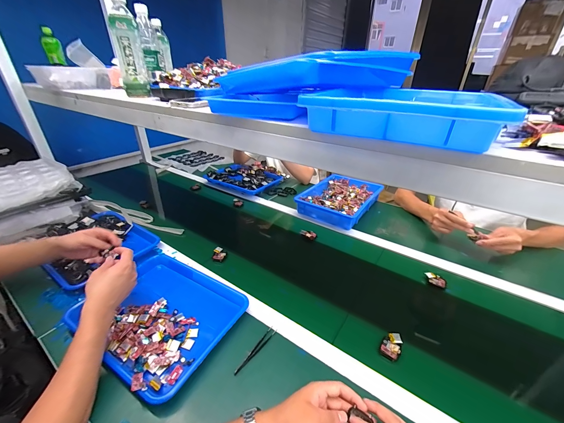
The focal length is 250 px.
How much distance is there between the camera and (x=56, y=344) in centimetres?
51.2

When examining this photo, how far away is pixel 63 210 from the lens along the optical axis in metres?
0.81

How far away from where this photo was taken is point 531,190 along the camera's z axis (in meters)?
0.23

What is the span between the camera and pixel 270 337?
50.8 centimetres

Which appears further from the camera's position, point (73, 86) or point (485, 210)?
point (485, 210)

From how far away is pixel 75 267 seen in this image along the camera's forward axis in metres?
0.65

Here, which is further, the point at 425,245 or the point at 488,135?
the point at 425,245

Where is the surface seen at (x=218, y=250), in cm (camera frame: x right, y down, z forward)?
(-18.8, 11.4, 73.6)

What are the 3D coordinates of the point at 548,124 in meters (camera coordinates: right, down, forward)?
(0.285, -0.093, 0.265)

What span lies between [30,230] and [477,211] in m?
1.50

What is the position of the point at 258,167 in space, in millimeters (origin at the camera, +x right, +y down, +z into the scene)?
(-117, -221, 1240)

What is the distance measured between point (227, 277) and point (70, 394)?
38.6 cm

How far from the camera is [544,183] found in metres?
0.23

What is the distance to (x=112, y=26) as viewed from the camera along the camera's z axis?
0.56 meters

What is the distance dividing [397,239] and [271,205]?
493mm

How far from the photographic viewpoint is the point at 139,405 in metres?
0.41

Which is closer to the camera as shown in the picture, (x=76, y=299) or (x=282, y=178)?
(x=76, y=299)

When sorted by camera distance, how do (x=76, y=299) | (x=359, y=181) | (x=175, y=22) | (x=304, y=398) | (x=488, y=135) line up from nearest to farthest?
(x=488, y=135), (x=304, y=398), (x=76, y=299), (x=359, y=181), (x=175, y=22)

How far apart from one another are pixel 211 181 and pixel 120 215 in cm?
39.3

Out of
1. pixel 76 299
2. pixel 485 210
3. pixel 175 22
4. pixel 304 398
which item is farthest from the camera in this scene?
pixel 175 22

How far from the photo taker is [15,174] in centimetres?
81.1

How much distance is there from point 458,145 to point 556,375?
0.85 metres

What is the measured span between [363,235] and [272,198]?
0.41m
